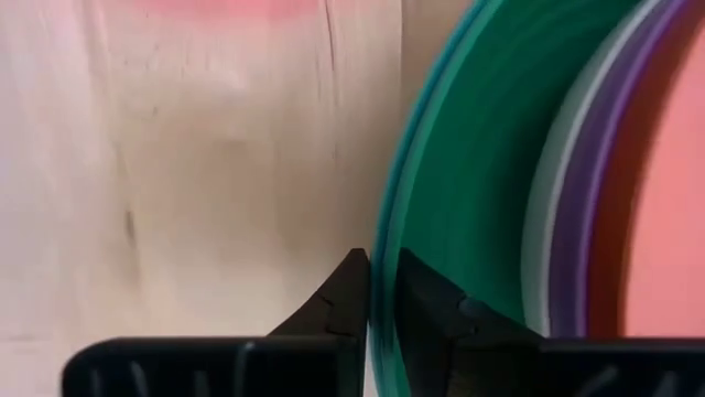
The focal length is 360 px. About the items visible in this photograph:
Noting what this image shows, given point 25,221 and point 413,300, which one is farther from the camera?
point 25,221

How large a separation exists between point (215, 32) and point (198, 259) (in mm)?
73

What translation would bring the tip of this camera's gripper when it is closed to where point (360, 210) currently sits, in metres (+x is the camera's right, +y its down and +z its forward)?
(-0.007, -0.015, 0.023)

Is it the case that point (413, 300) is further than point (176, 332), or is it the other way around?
point (176, 332)

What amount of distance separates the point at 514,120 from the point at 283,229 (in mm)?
89

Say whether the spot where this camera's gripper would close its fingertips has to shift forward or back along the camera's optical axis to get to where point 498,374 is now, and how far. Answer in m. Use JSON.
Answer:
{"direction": "back", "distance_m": 0.062}

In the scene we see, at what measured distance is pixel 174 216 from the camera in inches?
4.55

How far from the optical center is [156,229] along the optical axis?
115 millimetres

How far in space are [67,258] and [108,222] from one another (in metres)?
0.017

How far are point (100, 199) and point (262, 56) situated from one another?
67 mm

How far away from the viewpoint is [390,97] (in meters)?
0.127

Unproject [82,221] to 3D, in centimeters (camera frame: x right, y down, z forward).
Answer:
(-8.3, 0.6, 10.9)

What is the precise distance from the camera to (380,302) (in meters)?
0.095

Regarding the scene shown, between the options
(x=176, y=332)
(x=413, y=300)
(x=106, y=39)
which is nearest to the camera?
(x=413, y=300)

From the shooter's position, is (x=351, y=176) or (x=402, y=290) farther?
(x=351, y=176)

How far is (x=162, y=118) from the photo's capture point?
0.358ft

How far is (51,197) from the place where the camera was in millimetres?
105

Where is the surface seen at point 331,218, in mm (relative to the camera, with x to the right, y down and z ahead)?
(-7, 7, 130)

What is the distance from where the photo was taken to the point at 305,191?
12.5 centimetres

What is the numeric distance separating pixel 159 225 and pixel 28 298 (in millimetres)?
44

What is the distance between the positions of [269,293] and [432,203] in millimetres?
66

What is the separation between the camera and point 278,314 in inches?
5.18

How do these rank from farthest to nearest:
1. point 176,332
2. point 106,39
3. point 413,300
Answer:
1. point 176,332
2. point 106,39
3. point 413,300

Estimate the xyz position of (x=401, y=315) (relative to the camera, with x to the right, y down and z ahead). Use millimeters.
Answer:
(13, 29, 91)

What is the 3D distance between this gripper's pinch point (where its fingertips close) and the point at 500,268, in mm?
46

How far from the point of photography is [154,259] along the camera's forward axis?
117 mm

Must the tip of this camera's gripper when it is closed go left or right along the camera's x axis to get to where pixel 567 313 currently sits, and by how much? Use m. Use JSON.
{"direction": "right", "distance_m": 0.058}
